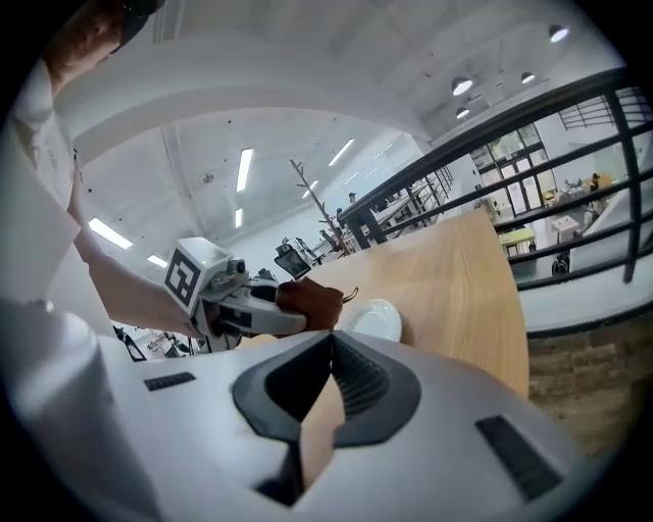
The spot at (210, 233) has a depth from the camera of 4.4 metres.
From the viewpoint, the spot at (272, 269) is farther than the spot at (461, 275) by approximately 4.9 metres.
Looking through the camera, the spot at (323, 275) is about 0.8 metres away.
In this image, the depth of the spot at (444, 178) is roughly 3.5 metres.
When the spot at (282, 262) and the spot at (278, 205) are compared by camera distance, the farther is the spot at (278, 205).
